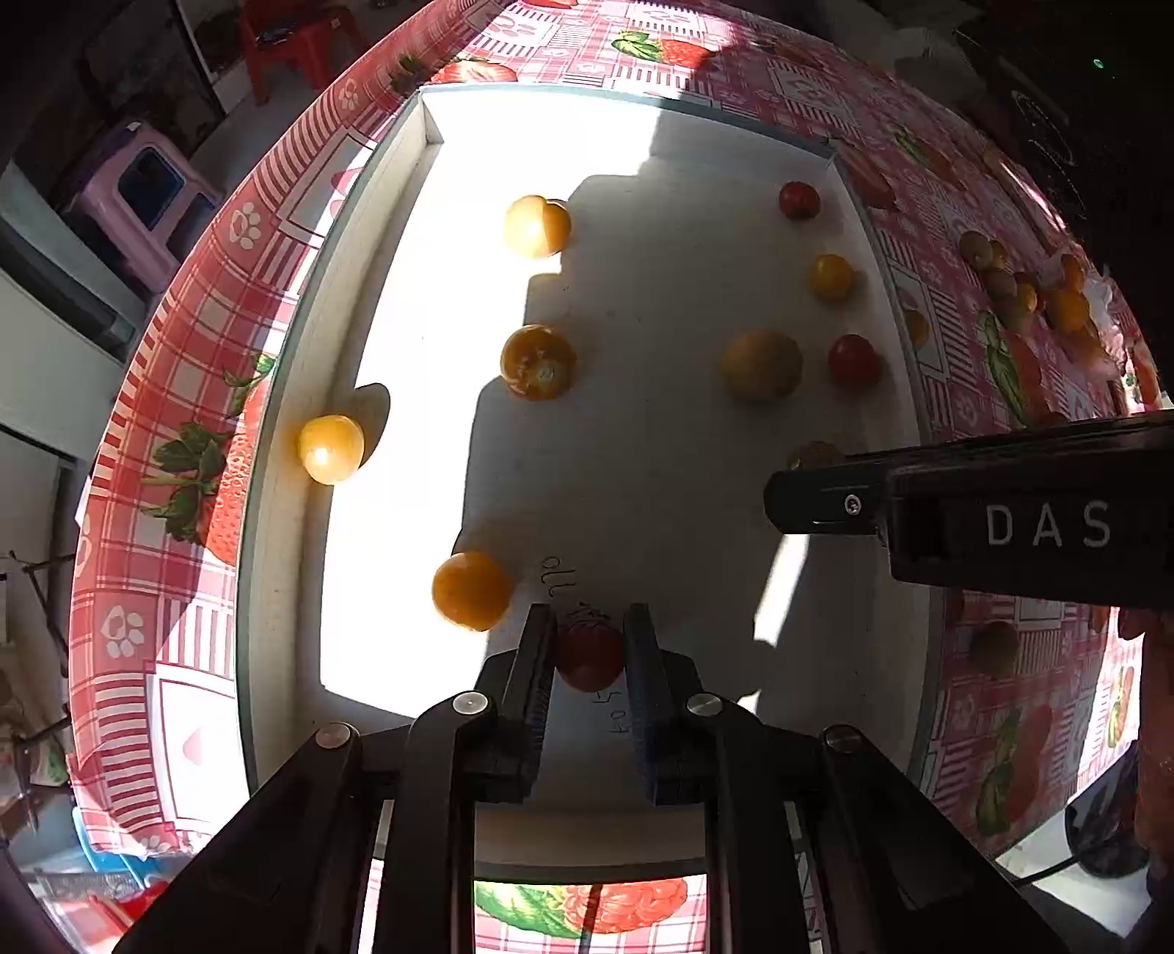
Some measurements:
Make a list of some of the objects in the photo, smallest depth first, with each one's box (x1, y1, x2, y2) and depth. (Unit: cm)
orange cherry tomato: [431, 551, 514, 632], 11.3 cm
orange cherry tomato: [297, 415, 365, 485], 11.6 cm
orange cherry tomato: [500, 324, 577, 401], 12.4 cm
orange cherry tomato: [503, 195, 572, 258], 13.5 cm
white wooden tray: [241, 84, 928, 868], 14.9 cm
orange cherry tomato: [809, 254, 856, 302], 15.5 cm
orange cherry tomato: [904, 308, 932, 349], 15.5 cm

